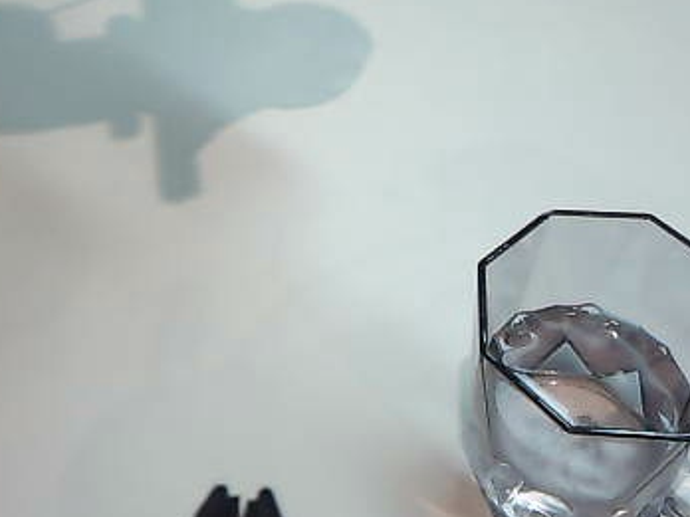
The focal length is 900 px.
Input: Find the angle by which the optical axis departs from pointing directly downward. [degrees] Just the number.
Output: 36
